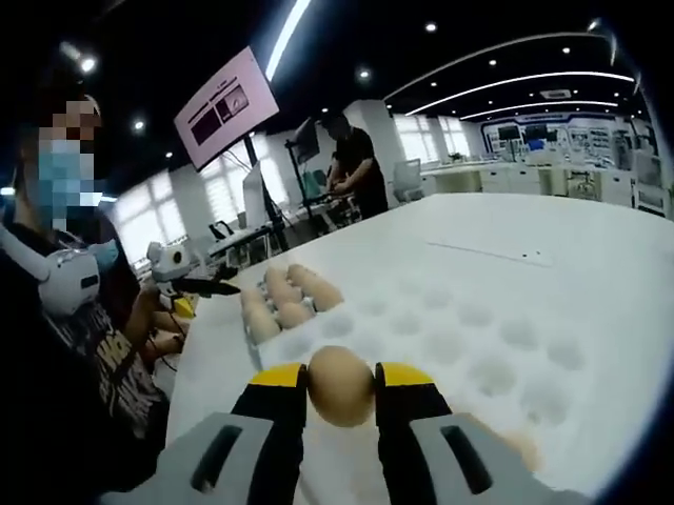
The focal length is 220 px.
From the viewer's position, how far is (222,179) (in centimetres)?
384.4

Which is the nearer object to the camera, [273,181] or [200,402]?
[200,402]

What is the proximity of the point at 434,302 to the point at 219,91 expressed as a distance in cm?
105.0

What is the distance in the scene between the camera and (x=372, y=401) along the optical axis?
3.76 inches

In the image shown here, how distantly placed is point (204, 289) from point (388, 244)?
449mm

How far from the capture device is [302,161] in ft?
6.296

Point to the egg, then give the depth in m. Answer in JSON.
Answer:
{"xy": [340, 384], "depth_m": 0.100}

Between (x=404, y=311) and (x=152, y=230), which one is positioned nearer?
(x=404, y=311)

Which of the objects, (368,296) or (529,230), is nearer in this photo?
(368,296)

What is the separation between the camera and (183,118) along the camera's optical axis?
72.4cm

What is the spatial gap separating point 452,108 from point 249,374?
282.43 inches

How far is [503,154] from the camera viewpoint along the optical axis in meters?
3.941

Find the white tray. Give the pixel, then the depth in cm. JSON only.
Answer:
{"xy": [463, 326], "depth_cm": 18.8}

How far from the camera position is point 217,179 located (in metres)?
3.796

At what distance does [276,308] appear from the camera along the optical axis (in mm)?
322

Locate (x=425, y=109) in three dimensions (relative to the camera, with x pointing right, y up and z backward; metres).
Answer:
(2.359, 4.137, -4.769)

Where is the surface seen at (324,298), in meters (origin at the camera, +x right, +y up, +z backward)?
(-0.021, -0.053, -0.303)

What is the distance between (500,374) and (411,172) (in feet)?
8.132

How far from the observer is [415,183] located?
2227 mm
